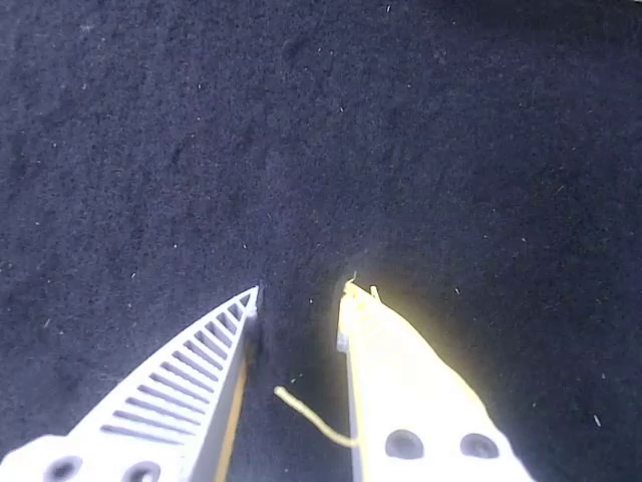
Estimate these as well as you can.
What's the range from the camera to the surface at column 107, row 352?
15.7cm, roughly.
Along the viewing direction, how far away is the surface at column 545, row 418?
Roughly 14.5cm from the viewpoint.
Depth of the surface at column 356, row 223 from the viewer?
16.4cm.
Camera-to-surface at column 620, row 408 range?
It's 14.4cm away.
Measure the straight-line distance from the surface at column 507, row 271 to the surface at column 343, row 142.
Best guess: 7.4cm.
What's the distance from my viewpoint to the surface at column 136, row 299?
Somewhere near 16.1cm.
how far apart the surface at column 620, row 408 and the surface at column 356, row 223
Close to 10.3cm.
Tell me the distance from the viewpoint to the surface at column 507, row 271.
It's about 15.7cm away.
